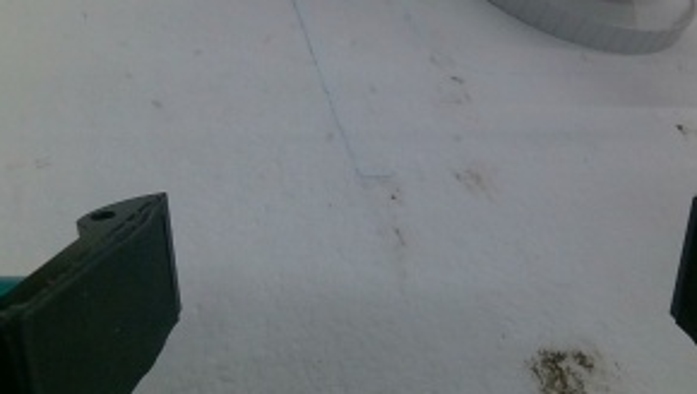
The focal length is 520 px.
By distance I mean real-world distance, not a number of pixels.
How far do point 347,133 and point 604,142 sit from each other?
11.7 centimetres

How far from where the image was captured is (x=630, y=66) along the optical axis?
0.266m

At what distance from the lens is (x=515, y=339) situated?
156 mm

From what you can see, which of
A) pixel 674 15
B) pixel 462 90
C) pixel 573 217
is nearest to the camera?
pixel 573 217

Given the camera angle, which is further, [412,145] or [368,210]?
[412,145]

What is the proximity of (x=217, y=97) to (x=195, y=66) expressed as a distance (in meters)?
0.018

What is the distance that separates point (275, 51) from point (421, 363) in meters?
0.133

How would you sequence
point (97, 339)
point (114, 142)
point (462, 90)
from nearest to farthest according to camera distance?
point (97, 339), point (114, 142), point (462, 90)

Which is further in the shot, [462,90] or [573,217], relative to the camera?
[462,90]

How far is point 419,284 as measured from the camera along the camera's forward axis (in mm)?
161

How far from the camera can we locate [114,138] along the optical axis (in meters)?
0.168

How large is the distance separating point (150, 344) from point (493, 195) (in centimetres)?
13.8

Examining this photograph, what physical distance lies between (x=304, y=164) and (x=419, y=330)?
67mm

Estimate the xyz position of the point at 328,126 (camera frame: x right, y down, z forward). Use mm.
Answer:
(-7, -26, 192)

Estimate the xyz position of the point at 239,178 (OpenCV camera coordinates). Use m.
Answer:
(-0.035, -0.006, 0.169)

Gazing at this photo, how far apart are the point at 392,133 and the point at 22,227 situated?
122 millimetres

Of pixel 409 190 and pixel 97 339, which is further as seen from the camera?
pixel 409 190

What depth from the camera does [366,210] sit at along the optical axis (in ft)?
0.568

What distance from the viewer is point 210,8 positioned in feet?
0.713

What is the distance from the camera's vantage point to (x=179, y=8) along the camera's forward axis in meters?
0.213

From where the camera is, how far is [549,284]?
0.171 m

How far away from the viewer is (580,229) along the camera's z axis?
0.189 m

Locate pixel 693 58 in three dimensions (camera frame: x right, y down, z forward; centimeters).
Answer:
(19.8, -8.0, 28.7)
